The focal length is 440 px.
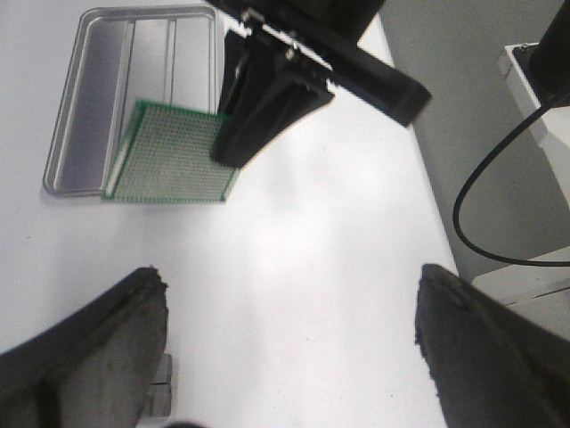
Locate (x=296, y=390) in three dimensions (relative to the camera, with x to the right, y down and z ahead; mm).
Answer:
(7, 132, 294)

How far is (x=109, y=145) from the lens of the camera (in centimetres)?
39.2

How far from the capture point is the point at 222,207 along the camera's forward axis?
36.5 cm

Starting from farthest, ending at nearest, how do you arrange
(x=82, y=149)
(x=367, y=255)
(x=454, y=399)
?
(x=82, y=149) → (x=367, y=255) → (x=454, y=399)

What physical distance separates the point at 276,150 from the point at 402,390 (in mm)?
216

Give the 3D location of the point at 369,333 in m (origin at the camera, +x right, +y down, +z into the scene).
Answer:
(0.060, 0.100, 0.313)

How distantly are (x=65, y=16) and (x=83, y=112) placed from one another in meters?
0.15

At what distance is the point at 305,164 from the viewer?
0.39 m

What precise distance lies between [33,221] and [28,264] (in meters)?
0.04

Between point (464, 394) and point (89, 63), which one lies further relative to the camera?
point (89, 63)

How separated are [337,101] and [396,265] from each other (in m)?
0.17

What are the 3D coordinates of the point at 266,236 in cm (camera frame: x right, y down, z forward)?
(-1.5, 3.4, 35.1)

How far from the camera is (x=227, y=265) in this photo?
1.111ft

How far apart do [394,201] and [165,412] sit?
231 mm

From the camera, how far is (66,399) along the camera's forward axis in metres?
0.07

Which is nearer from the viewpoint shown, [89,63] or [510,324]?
[510,324]

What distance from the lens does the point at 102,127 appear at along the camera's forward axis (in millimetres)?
403

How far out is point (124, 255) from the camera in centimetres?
34.2

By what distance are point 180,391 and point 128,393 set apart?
22.4 centimetres

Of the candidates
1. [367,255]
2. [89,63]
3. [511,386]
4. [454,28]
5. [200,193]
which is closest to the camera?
[511,386]

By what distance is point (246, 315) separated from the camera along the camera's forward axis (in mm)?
320

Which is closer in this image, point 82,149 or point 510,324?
point 510,324

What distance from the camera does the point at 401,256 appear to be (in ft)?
1.12
